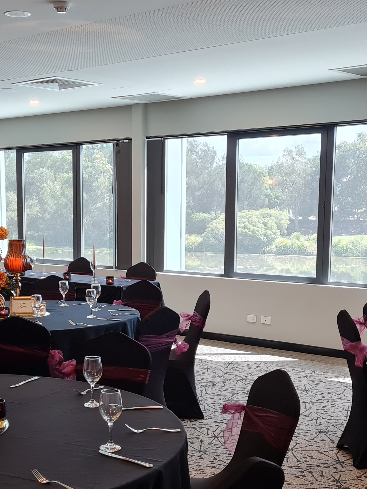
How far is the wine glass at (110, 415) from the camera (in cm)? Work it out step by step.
Edges: (110, 387), (110, 452)
True size ≈ 21.2 cm
Apparent size = 452 - 387 = 65 px
Focal length ≈ 810 px
Depth = focal length * true size / apparent size = 810 * 21.2 / 65 = 264.2 cm
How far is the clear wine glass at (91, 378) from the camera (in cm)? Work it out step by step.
Edges: (92, 355), (92, 408)
True size ≈ 21.2 cm
Apparent size = 408 - 355 = 53 px
Depth = focal length * true size / apparent size = 810 * 21.2 / 53 = 324.0 cm
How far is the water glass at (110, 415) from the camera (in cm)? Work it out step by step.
Edges: (110, 387), (110, 452)
True size ≈ 21.2 cm
Apparent size = 452 - 387 = 65 px
Depth = focal length * true size / apparent size = 810 * 21.2 / 65 = 264.2 cm
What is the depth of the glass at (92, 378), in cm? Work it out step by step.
Edges: (93, 355), (90, 408)
True size ≈ 21.3 cm
Apparent size = sqrt((93 - 90)^2 + (408 - 355)^2) = 53 px
Depth = focal length * true size / apparent size = 810 * 21.3 / 53 = 325.5 cm
